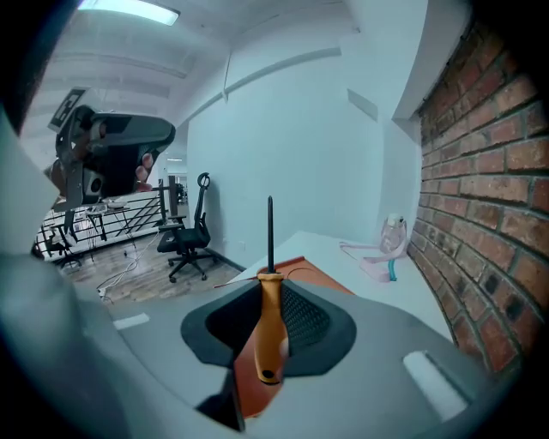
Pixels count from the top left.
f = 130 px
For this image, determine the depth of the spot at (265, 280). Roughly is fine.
104 millimeters

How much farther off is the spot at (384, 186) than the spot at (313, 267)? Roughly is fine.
210 millimeters

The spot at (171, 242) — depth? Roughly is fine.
1165 millimeters

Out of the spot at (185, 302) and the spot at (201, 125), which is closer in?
The spot at (185, 302)

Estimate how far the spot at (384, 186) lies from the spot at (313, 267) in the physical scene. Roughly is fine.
578 millimeters

